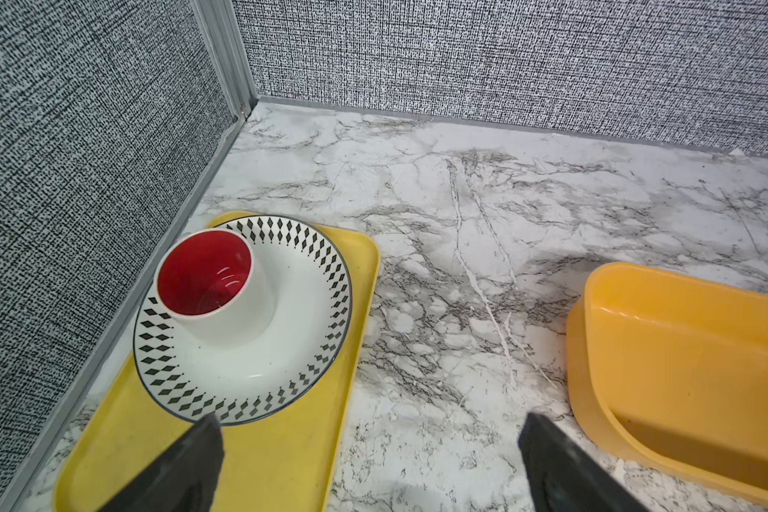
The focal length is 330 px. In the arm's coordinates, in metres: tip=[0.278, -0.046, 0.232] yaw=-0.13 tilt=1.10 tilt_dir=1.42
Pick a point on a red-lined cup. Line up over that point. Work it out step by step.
Red-lined cup: pixel (212, 279)
Going straight down, the gripper lands at: (359, 474)
Error right in the image ≈ -0.144 m
Error up in the image ≈ 0.146 m
Image right, in the arm's axes = (cos(yaw), sin(yaw)) = (cos(-0.13), sin(-0.13)) = (0.992, -0.130)
Image up, in the arm's axes = (-sin(yaw), cos(yaw)) = (0.130, 0.992)
Move = error right × image right + error up × image up = -0.144 × (0.992, -0.130) + 0.146 × (0.130, 0.992) = (-0.124, 0.164) m
Target = tip + move = (0.278, -0.046) + (-0.124, 0.164) = (0.154, 0.118) m
Distance to move = √((-0.124)² + 0.164²) = 0.206 m
Lined up already (within 0.02 m)? 0.206 ≥ 0.02, so no
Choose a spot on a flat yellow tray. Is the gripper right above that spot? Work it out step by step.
Flat yellow tray: pixel (293, 452)
Going straight down, the gripper lands at: (359, 474)
Error right in the image ≈ -0.056 m
Error up in the image ≈ 0.014 m
Image right, in the arm's axes = (cos(yaw), sin(yaw)) = (cos(-0.13), sin(-0.13)) = (0.992, -0.130)
Image up, in the arm's axes = (-sin(yaw), cos(yaw)) = (0.130, 0.992)
Move = error right × image right + error up × image up = -0.056 × (0.992, -0.130) + 0.014 × (0.130, 0.992) = (-0.054, 0.021) m
Target = tip + move = (0.278, -0.046) + (-0.054, 0.021) = (0.224, -0.025) m
Distance to move = √((-0.054)² + 0.021²) = 0.058 m
Lined up (within 0.02 m)? 0.058 ≥ 0.02, so no
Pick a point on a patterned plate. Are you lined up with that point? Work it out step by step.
Patterned plate: pixel (293, 341)
Going straight down, the gripper lands at: (359, 474)
Error right in the image ≈ -0.067 m
Error up in the image ≈ 0.102 m
Image right, in the arm's axes = (cos(yaw), sin(yaw)) = (cos(-0.13), sin(-0.13)) = (0.992, -0.130)
Image up, in the arm's axes = (-sin(yaw), cos(yaw)) = (0.130, 0.992)
Move = error right × image right + error up × image up = -0.067 × (0.992, -0.130) + 0.102 × (0.130, 0.992) = (-0.053, 0.110) m
Target = tip + move = (0.278, -0.046) + (-0.053, 0.110) = (0.225, 0.064) m
Distance to move = √((-0.053)² + 0.110²) = 0.122 m
Lined up (within 0.02 m)? 0.122 ≥ 0.02, so no
